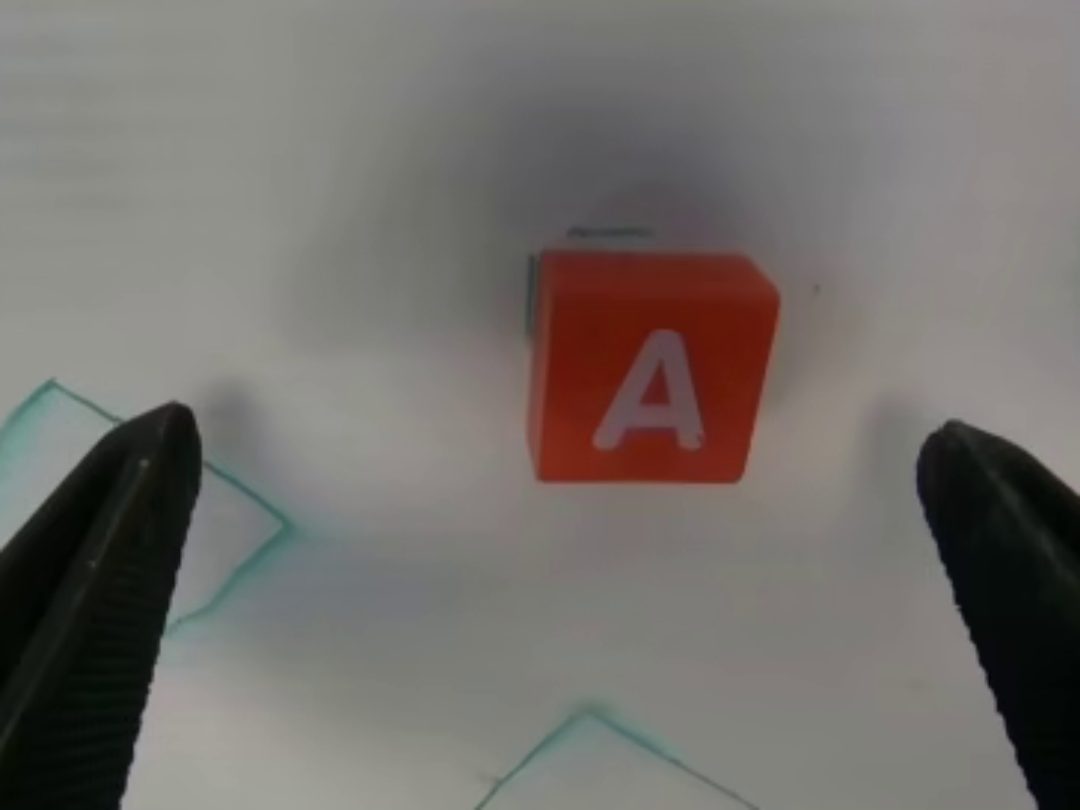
Side to side, the width of the block is about 1.2 in.
